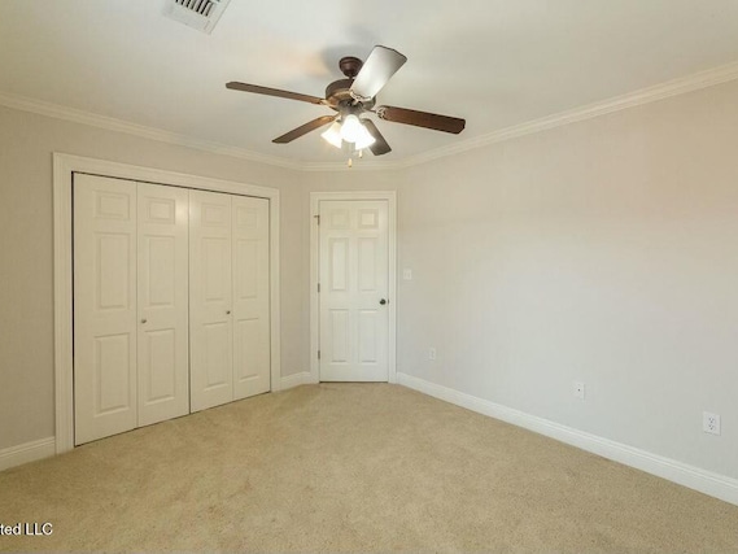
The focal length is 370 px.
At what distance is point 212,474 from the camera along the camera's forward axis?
88.0 inches

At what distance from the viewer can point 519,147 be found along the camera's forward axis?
300cm

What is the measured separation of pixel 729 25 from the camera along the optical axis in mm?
1760

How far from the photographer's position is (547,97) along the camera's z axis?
8.07 feet

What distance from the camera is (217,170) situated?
326 centimetres

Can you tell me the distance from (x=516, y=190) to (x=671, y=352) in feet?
4.92

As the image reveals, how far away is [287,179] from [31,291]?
2283 millimetres

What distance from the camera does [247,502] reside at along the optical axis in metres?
1.98

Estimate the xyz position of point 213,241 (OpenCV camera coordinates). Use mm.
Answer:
(-1409, -316, 3252)

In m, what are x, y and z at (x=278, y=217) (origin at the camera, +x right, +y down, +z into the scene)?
(-0.93, -0.61, 3.69)

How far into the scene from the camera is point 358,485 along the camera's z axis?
2.16 m

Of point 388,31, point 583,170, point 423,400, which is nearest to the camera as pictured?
point 388,31

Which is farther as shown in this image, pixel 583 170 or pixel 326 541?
pixel 583 170

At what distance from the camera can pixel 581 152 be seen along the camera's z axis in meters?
2.68

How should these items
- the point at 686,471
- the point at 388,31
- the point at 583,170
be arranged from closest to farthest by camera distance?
the point at 388,31
the point at 686,471
the point at 583,170

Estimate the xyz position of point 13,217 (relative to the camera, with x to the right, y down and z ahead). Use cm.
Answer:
(-230, -39, 227)

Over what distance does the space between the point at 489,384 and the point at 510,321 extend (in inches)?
23.5

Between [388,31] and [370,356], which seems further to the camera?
[370,356]

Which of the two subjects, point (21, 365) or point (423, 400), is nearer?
point (21, 365)

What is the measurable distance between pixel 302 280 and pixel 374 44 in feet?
8.34

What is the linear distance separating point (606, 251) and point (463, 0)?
6.11 ft

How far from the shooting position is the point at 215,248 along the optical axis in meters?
3.27

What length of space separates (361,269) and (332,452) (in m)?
1.94
